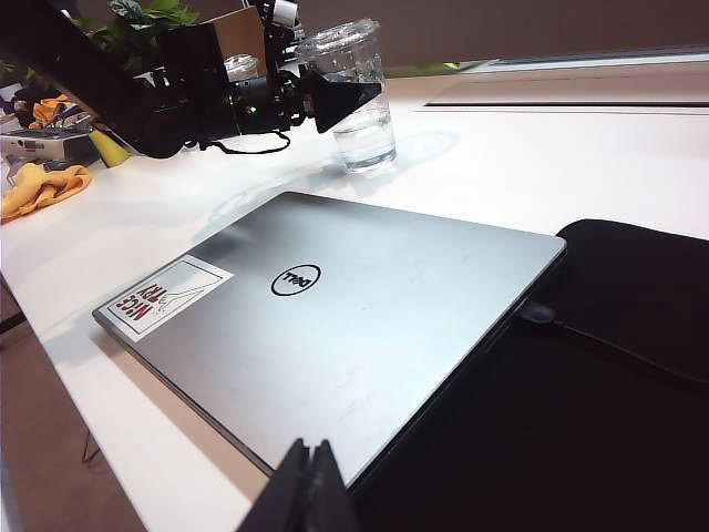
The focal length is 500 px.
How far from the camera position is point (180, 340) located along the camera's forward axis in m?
0.37

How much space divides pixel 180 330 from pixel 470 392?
0.23m

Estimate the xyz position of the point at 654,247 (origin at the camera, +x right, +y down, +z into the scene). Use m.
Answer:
(0.191, -0.011, 0.330)

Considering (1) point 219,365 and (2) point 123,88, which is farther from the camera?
(2) point 123,88

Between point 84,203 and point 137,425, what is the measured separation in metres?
0.62

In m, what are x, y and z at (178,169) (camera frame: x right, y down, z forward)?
(-0.303, -0.159, 0.843)

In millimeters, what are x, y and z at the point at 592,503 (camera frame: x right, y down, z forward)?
(96, 99, 209)

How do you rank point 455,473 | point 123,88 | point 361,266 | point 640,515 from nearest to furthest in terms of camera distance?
point 640,515 < point 455,473 < point 361,266 < point 123,88

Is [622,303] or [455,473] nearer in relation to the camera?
[455,473]

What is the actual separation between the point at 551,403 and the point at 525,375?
2.3 cm

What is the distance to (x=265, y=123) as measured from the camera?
0.53m

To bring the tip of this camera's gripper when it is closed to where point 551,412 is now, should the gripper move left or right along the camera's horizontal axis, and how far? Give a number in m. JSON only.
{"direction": "right", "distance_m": 0.103}

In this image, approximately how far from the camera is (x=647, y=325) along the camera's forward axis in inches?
10.94

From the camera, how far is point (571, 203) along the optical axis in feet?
1.35

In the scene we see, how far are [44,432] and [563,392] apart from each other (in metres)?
1.83

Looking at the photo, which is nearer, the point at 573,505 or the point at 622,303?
the point at 573,505

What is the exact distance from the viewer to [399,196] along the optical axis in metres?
0.51

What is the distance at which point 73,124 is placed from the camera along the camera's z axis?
42.96 inches

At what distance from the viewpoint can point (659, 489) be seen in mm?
206

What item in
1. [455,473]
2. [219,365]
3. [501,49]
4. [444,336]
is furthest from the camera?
[501,49]

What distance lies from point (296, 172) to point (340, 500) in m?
0.61

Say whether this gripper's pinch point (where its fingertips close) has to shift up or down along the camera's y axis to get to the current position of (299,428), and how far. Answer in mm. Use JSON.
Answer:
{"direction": "down", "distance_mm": 50}

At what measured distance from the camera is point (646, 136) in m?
0.47

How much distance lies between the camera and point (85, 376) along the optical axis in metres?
0.40

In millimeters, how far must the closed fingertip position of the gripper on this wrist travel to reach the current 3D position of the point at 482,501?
157

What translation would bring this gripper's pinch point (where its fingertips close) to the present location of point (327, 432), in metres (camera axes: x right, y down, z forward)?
(-0.008, 0.050, 0.166)

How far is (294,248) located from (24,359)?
2117 millimetres
